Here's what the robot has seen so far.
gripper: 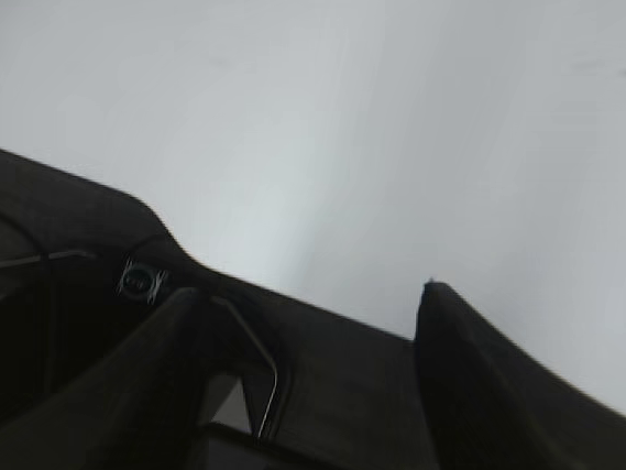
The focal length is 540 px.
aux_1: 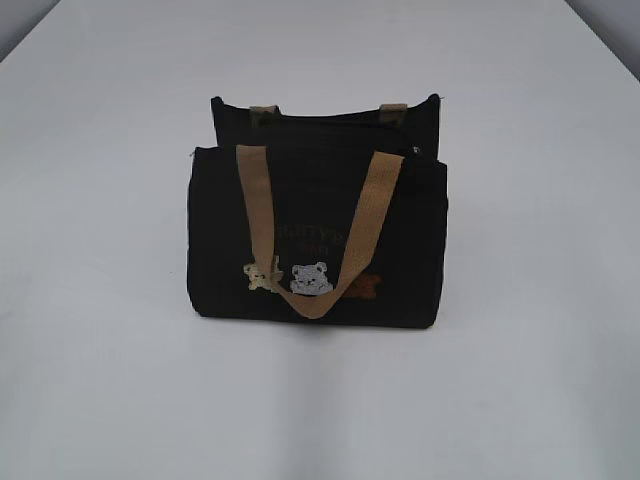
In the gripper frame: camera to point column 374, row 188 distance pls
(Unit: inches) 12.5 inches
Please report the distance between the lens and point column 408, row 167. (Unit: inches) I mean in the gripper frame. 12.5 inches
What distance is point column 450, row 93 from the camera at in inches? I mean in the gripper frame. 12.6 inches
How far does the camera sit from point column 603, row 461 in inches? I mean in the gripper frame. 2.4 inches
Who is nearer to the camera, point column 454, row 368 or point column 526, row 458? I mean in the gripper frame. point column 526, row 458
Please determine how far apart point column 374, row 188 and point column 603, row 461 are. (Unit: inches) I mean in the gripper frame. 10.3 inches
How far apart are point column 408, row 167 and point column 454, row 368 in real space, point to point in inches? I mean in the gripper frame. 9.2 inches
